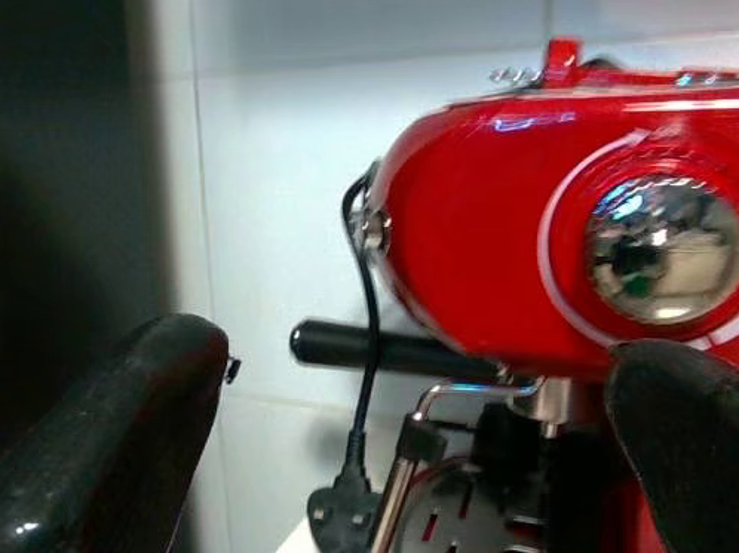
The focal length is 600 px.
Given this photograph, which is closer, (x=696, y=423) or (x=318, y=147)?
(x=696, y=423)

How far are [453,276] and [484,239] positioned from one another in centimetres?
1.7

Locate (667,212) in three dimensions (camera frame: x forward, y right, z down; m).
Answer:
(0.176, 0.087, -0.019)

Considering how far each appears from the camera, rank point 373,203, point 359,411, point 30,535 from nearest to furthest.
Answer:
1. point 30,535
2. point 373,203
3. point 359,411

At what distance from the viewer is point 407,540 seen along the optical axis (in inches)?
13.23

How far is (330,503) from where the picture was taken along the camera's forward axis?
317 millimetres

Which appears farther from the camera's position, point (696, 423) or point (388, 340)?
point (388, 340)

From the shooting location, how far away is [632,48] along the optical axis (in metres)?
0.377

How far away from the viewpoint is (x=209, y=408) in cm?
9.3

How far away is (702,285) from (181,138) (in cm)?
43.7

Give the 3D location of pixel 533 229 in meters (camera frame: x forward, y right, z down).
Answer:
(0.197, 0.054, -0.015)

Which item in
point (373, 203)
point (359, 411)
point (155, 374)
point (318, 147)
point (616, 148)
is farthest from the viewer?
point (318, 147)

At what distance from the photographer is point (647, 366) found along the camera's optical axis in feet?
0.297

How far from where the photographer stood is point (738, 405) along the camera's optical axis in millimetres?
72

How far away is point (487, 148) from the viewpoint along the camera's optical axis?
0.660ft

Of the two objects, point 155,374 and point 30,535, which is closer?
point 30,535

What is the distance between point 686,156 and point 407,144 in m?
0.094

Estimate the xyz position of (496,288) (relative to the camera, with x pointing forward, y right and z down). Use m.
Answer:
(0.206, 0.043, 0.004)

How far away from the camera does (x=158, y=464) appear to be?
0.239ft

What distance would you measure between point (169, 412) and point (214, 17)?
47.1 centimetres

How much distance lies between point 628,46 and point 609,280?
0.257 m

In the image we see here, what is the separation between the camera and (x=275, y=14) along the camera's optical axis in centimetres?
46.0

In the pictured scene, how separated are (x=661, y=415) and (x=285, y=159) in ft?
1.386
